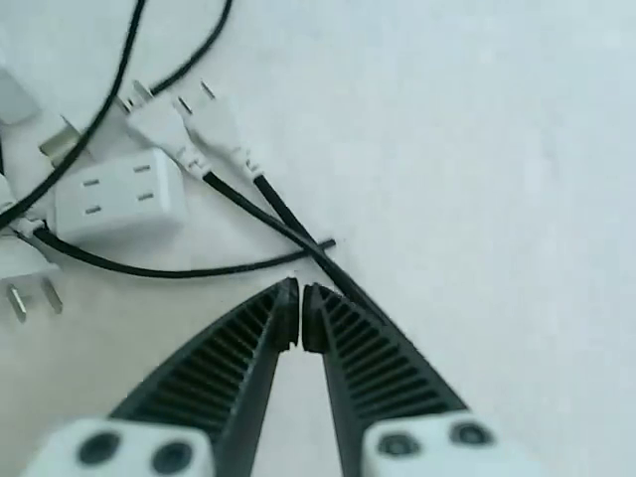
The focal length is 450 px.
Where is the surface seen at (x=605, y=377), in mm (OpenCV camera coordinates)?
(106, 53, 172)

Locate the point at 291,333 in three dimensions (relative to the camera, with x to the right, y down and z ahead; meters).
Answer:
(-0.010, 0.027, 0.126)

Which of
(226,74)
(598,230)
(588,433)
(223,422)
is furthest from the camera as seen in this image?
(226,74)

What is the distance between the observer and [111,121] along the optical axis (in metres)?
0.206

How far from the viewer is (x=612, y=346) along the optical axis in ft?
0.575

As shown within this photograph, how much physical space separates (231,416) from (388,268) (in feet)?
0.371

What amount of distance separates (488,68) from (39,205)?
0.687 feet

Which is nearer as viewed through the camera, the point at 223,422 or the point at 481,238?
the point at 223,422

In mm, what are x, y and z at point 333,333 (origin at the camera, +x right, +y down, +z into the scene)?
(1, 23, 110)

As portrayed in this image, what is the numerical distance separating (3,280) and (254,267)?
0.101 metres

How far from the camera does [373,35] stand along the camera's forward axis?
8.59 inches

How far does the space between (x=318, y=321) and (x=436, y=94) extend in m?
0.136

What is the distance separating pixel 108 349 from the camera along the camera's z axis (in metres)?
0.177

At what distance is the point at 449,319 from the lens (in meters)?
0.179

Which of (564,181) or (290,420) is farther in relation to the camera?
(564,181)

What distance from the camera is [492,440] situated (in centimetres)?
7.4

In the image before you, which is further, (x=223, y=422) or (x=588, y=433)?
(x=588, y=433)

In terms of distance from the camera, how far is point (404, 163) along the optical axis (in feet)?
0.652

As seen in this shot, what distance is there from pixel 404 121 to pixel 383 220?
0.049 meters

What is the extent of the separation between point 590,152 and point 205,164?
0.553ft

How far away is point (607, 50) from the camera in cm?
21.3

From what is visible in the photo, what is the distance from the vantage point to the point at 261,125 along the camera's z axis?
0.673 feet

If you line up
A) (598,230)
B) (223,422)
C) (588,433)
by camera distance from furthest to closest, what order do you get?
(598,230) → (588,433) → (223,422)
